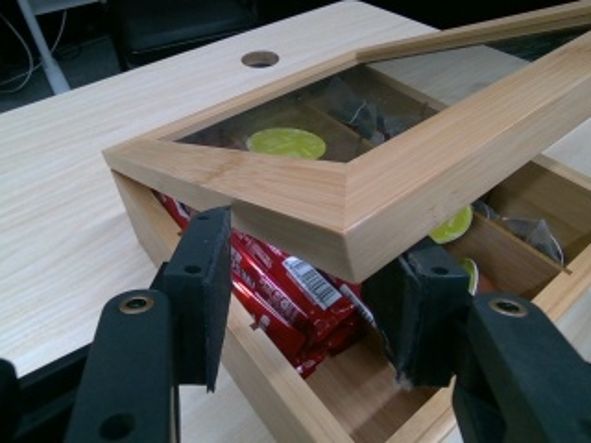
### Please compare the tea box lid at (390, 174) and the spot at (8, 24) and say which is nearer to the camera.
the tea box lid at (390, 174)

### At what distance from the camera does the spot at (488, 373) appear?
approx. 63 mm

### Check whether the distance from the camera to the spot at (250, 54) exceeds 350 mm.
yes

### How much extra depth does the spot at (573, 314) have over the spot at (146, 218)?
approx. 50 mm

### The spot at (342, 333) vs the spot at (479, 168): is the first one nearer the camera?
no

### Tell me the distance between the tea box lid at (390, 174) and the spot at (479, 168).
approx. 22 mm

### Judging from the image, how far is the spot at (573, 314) from the spot at (342, 333)?
approx. 167 mm

